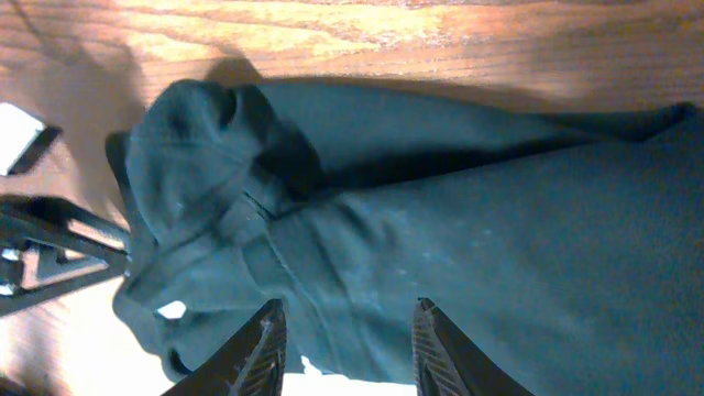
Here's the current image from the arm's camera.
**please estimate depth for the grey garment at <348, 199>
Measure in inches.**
8.2 in

